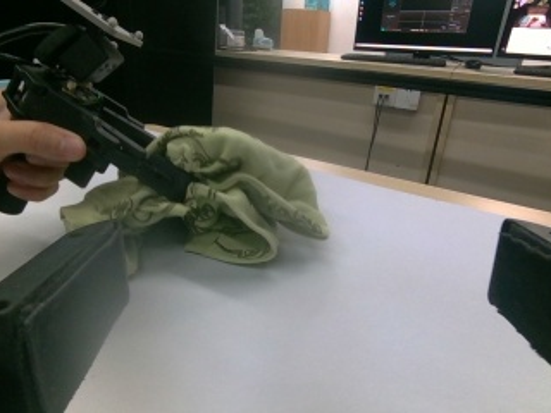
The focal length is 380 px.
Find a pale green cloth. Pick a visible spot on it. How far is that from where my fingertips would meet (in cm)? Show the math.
Where the fingertips would meet: at (303, 226), depth ≈ 11.2 cm
Pale green cloth: at (252, 193), depth ≈ 28.5 cm
Ahead = object depth - fingertip depth = 28.5 - 11.2 = 17.3 cm
Right of the fingertips ≈ -2.5 cm
Down from the fingertips ≈ -1.5 cm
Straight-line distance = sqrt(ahead^2 + right^2 + down^2) = sqrt(17.3^2 + (-2.5)^2 + (-1.5)^2) = 17.5 cm
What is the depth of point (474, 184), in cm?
141.4
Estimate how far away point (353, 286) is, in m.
0.277
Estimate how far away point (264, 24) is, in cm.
206.8
